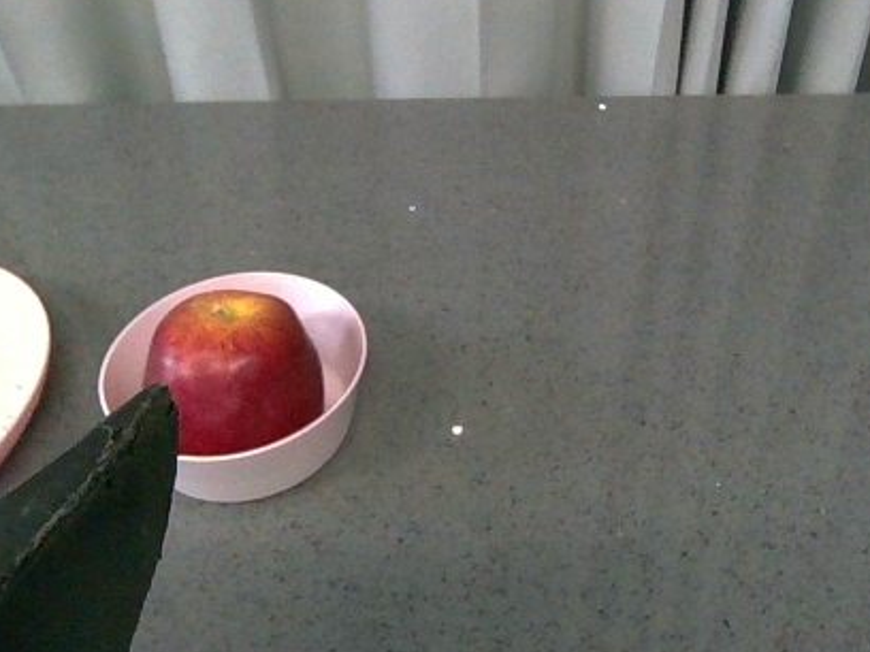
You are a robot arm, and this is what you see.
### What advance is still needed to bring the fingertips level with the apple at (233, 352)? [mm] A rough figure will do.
199 mm

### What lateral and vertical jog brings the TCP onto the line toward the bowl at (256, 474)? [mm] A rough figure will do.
93 mm left and 200 mm down

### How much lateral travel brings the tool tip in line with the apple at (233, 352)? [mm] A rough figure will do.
102 mm left

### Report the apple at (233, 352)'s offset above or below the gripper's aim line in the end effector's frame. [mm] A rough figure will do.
153 mm down

